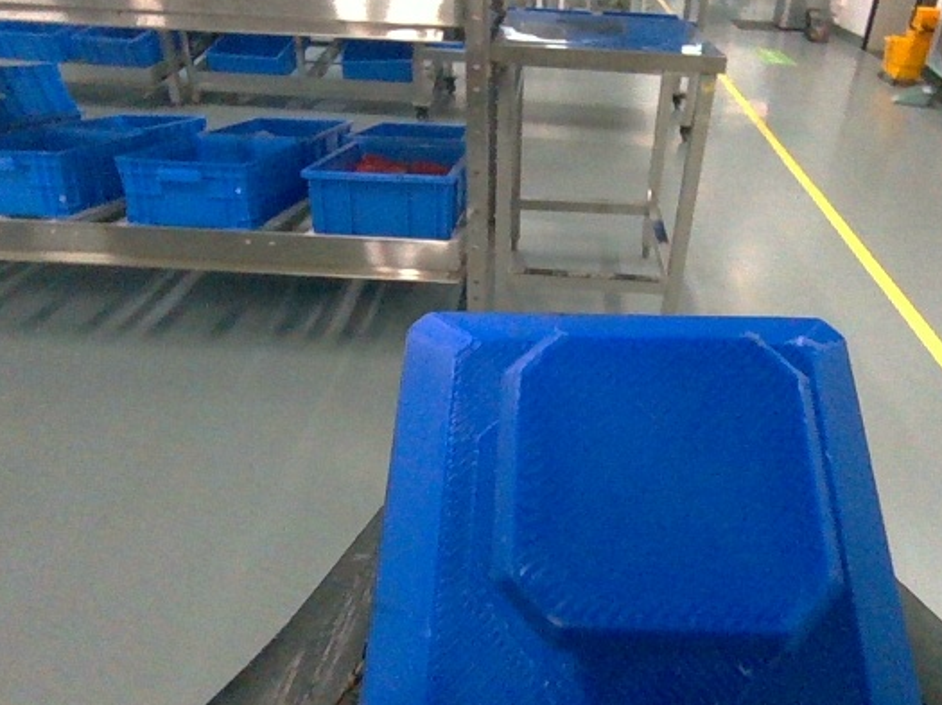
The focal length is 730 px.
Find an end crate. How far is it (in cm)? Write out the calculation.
Location: (386, 187)
Opposite edges: (308, 185), (463, 192)
Size in the image = sqrt((463 - 308)**2 + (192 - 185)**2) = 155 px
True size ~ 35.7 cm
Depth = focal length * true size / size in the image = 730 * 35.7 / 155 = 168.1 cm
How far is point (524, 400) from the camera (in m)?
0.066
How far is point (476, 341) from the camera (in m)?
0.071
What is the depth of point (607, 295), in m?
2.333
